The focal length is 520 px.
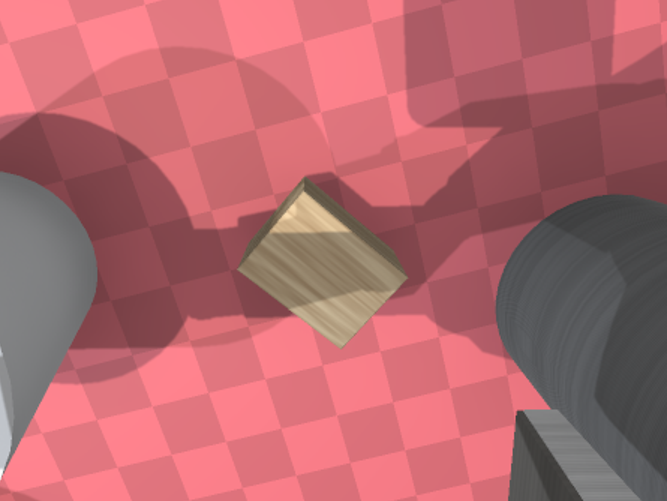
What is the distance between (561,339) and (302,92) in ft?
0.336

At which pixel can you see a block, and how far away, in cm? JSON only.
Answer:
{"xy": [323, 264], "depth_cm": 14.7}

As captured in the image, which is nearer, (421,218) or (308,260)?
(308,260)

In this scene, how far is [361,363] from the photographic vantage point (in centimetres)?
18.8

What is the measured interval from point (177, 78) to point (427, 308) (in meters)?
0.111

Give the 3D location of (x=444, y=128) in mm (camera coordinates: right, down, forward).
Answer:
(35, -39, 166)

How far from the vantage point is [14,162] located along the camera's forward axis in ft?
0.537

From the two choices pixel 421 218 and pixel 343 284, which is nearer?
pixel 343 284

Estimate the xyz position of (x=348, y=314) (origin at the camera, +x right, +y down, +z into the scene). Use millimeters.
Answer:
(4, 18, 151)

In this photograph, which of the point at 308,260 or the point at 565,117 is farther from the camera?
the point at 565,117

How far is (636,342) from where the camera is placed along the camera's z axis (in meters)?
0.112

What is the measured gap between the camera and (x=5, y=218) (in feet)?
0.410

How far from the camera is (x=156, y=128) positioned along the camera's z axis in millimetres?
163

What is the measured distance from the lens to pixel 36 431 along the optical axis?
0.626 ft

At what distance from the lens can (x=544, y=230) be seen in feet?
0.559

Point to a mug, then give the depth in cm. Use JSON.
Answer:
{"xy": [621, 341], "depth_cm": 11.6}

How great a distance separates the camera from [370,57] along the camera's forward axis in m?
0.160

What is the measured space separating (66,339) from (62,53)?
0.279 feet

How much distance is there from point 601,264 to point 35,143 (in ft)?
0.554
